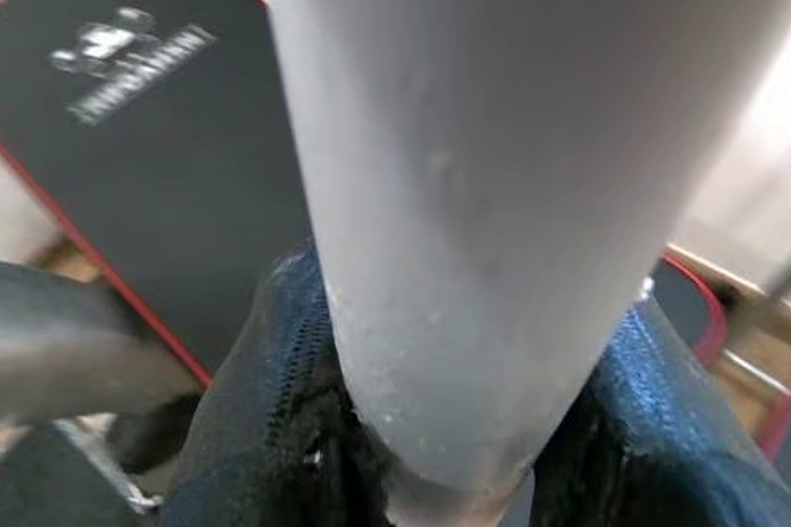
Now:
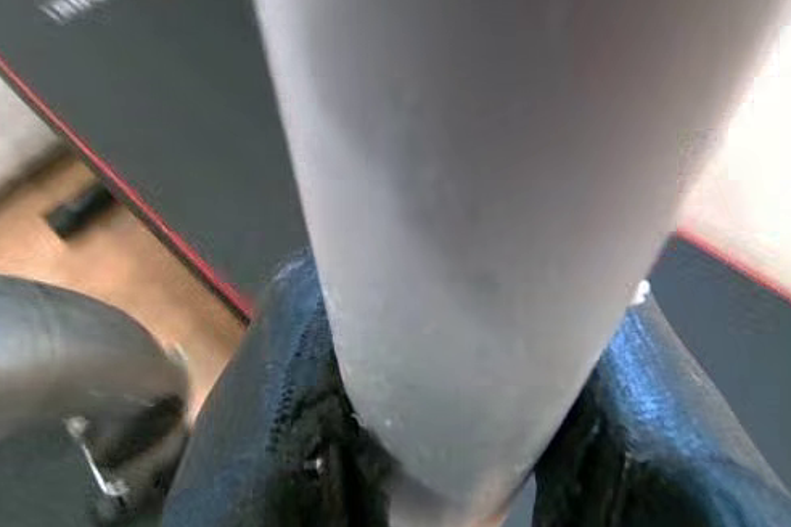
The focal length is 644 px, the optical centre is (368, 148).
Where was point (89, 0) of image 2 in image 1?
[120, 91]
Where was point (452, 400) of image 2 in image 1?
moved
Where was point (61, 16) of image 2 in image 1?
[90, 113]
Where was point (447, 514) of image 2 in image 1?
moved
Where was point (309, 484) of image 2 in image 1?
on the gripper
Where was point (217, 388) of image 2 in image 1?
on the gripper
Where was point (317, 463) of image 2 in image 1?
on the gripper
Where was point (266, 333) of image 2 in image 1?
on the gripper
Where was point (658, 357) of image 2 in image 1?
on the gripper
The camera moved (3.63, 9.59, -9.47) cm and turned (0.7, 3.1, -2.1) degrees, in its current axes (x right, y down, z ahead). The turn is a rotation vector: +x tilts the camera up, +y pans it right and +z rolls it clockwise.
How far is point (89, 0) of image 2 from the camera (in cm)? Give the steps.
Same point in image 1: (120, 91)
Lens distortion: small
Corrected for the turn = (120, 91) rotated by (-0.7, -3.1, 2.1) degrees = (82, 88)
Shift in y = 88 - 0 = 88 px
Pixels from centre = 88 - 148 = -60 px
Depth = (focal length * move down - pixels from centre * move ahead) / shift = (644 * 9.59 - (-60) * (-9.47)) / 88 = (6175.96 - 568.2) / 88 = 5607.76 / 88 = 63.7 cm
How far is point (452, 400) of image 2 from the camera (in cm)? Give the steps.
Same point in image 1: it moved, so can't triangulate
Depth ≈ 5.7 cm
